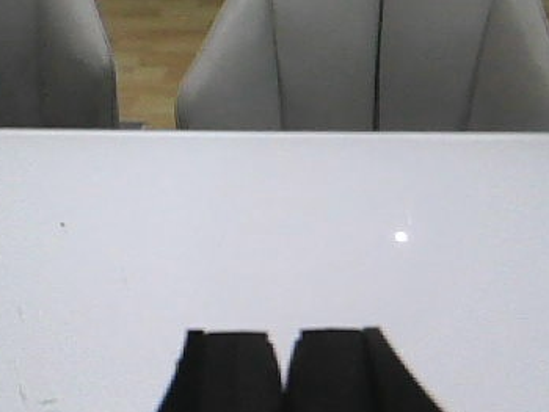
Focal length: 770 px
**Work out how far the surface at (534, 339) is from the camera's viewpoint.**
approx. 59.0 centimeters

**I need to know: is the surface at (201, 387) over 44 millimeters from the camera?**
yes

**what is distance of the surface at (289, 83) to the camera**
approx. 99.7 centimeters

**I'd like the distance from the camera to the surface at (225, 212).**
approx. 74.2 centimeters

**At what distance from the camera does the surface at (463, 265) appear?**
approx. 66.2 centimeters

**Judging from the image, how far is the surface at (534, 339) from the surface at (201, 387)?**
approx. 53.5 centimeters

